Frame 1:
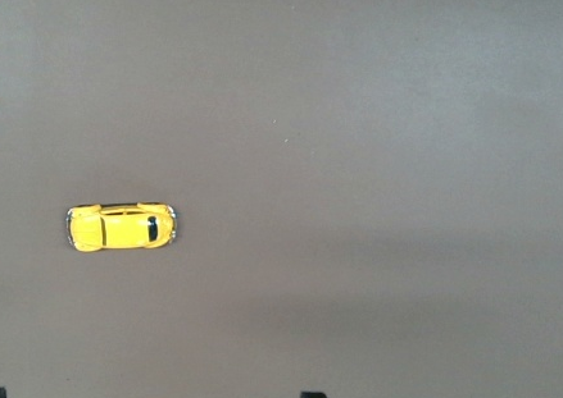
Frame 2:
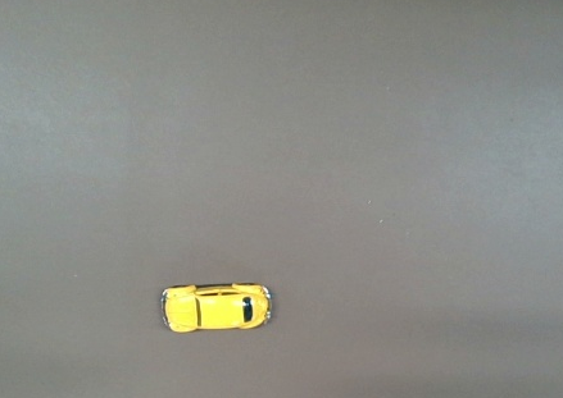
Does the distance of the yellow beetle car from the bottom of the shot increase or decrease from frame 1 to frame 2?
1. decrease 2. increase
1. decrease
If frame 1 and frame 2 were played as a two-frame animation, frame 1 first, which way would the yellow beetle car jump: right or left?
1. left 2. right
2. right
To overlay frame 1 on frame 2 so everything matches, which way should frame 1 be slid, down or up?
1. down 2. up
1. down
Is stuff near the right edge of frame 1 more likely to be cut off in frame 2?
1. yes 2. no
1. yes
